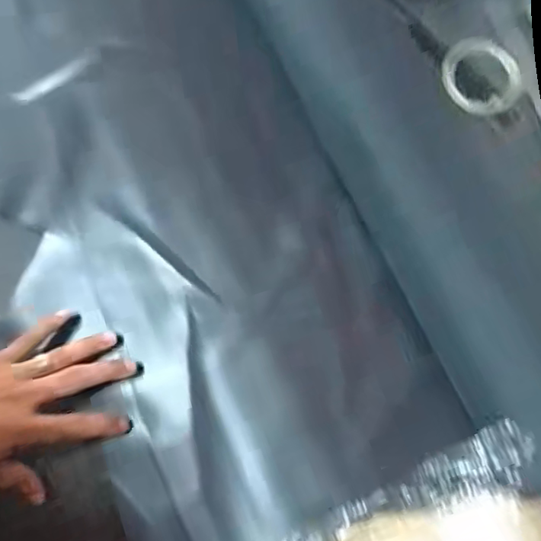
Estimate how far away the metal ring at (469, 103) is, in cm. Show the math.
Endpoints: (441, 76), (521, 76)
Physical size ~ 9.3 cm
Size in the image = 521 - 441 = 80 px
Focal length ~ 560 px
Distance from the camera = focal length * physical size / size in the image = 560 * 9.3 / 80 = 65.1 cm
